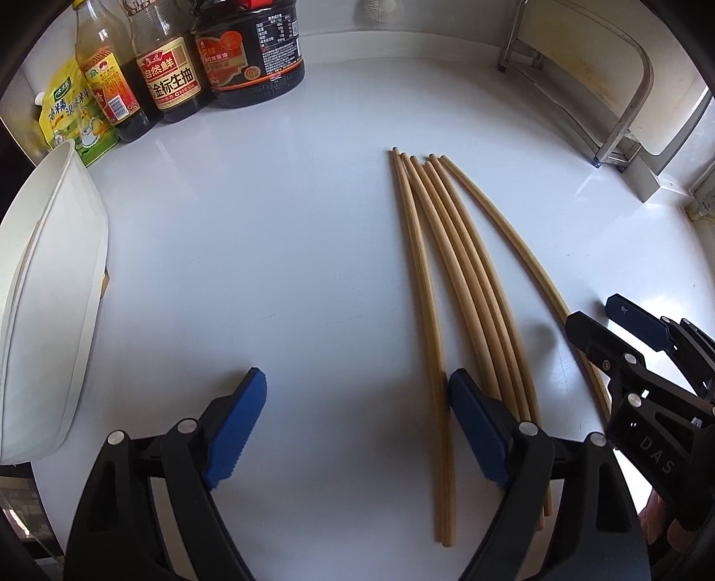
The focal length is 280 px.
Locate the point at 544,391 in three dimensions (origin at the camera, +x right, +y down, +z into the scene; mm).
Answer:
(100, 49, 115)

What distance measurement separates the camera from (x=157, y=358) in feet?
0.394

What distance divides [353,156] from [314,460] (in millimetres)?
180

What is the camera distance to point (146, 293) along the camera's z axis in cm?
13.3

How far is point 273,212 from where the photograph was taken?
0.496 ft

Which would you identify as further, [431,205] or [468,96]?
[468,96]

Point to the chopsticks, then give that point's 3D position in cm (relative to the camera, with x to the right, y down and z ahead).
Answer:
(462, 289), at (5.3, -0.5, 12.9)

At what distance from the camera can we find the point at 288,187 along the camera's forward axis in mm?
158

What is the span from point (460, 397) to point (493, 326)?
4.3 centimetres

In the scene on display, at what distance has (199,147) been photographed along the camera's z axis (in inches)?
7.11

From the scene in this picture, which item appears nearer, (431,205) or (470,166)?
(431,205)

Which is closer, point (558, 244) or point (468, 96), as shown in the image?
point (558, 244)

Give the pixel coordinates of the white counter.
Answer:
[268, 250]

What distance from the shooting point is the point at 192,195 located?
0.159 m

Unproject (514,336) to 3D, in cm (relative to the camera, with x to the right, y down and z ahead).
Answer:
(8.0, 1.9, 12.1)

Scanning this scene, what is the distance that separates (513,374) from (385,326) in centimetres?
6.9

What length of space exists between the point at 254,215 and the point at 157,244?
0.243 feet

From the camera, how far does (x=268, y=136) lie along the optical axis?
0.588 ft

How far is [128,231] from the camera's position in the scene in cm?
15.2
